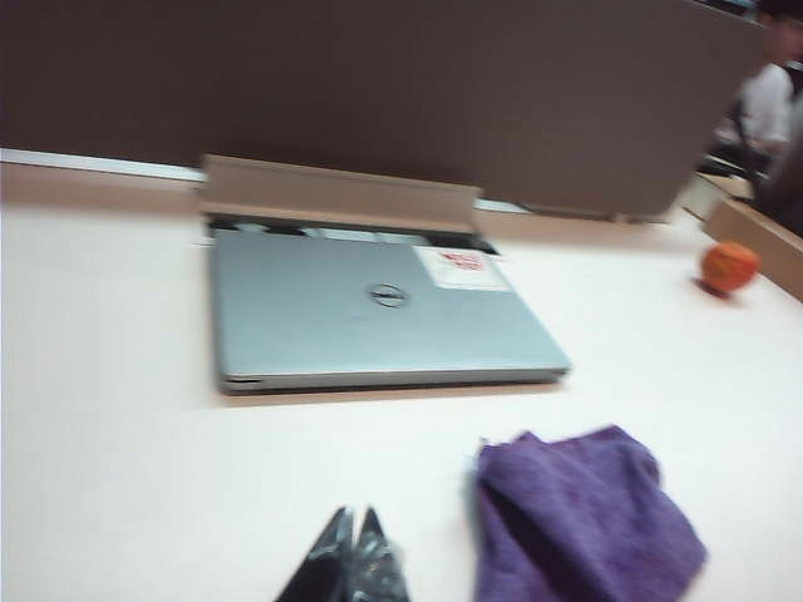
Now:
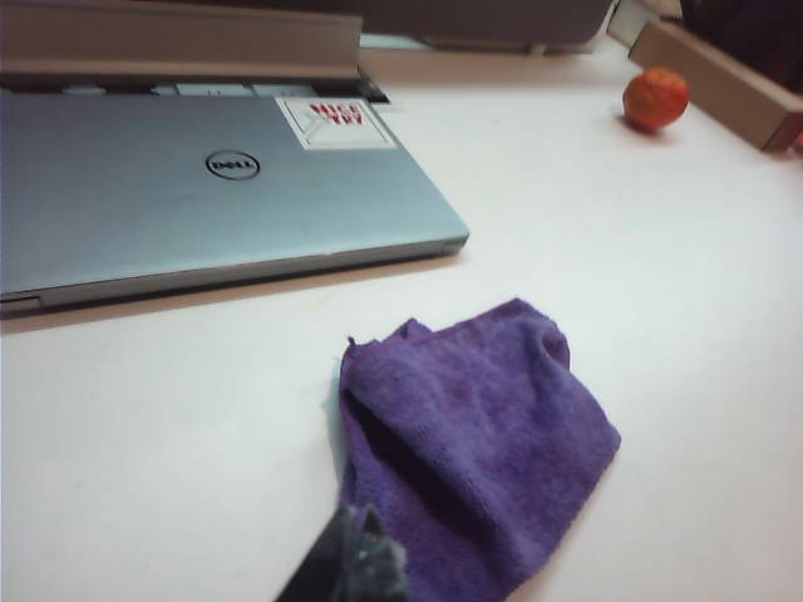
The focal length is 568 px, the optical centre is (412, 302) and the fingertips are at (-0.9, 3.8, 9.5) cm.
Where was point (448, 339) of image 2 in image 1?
[561, 450]
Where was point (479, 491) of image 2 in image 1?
[597, 570]
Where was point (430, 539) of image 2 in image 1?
out of view
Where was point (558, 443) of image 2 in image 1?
[657, 547]
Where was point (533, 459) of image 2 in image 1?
[635, 559]
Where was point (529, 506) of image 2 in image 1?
[633, 595]
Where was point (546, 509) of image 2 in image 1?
[648, 599]
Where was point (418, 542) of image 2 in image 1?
out of view
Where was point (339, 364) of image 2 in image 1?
[472, 460]
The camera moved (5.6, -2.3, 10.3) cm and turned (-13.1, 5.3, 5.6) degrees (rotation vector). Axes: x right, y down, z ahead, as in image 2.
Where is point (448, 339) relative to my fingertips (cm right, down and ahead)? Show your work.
Match in image 1: (561, 450)
Lens distortion: small
Without the rotation = (561, 450) rotated by (13.1, -5.3, -5.6) degrees = (509, 304)
Disparity in x = 509 - 448 = 61 px
Pixels from centre = 509 - 412 = 97 px
Depth = (focal length × move right - pixels from centre × move ahead) / disparity = (568 × 5.6 - 97 × 10.3) / 61 = (3180.8 - 999.1) / 61 = 2181.7 / 61 = 35.8 cm
Right of the camera = (x - centre x) × depth / focal length = (448 - 412) × 35.8 / 568 = 2.3 cm
Down from the camera = (y - centre y) × depth / focal length = (339 - 302) × 35.8 / 568 = 2.3 cm
Offset = (right, down, depth) - fingertips = (2.3, 2.3, 35.8) - (-0.9, 3.8, 9.5) = (3.2, -1.5, 26.3) cm
Would closing now pinch that exact spot? no
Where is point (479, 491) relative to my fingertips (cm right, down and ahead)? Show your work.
Match in image 1: (597, 570)
Lens distortion: small
Without the rotation = (597, 570) rotated by (13.1, -5.3, -5.6) degrees = (546, 405)
Disparity in y = 405 - 491 = -86 px
Pixels from centre = 405 - 302 = 103 px
Depth = (focal length × move down - pixels from centre × move ahead) / disparity = (568 × (-2.3) - 103 × 10.3) / (-86) = (-1306.4 - 1060.9) / (-86) = -2367.3 / (-86) = 27.5 cm
Right of the camera = (x - centre x) × depth / focal length = (479 - 412) × 27.5 / 568 = 3.2 cm
Down from the camera = (y - centre y) × depth / focal length = (491 - 302) × 27.5 / 568 = 9.2 cm
Offset = (right, down, depth) - fingertips = (3.2, 9.2, 27.5) - (-0.9, 3.8, 9.5) = (4.1, 5.4, 18.0) cm
Would closing now pinch that exact spot? no
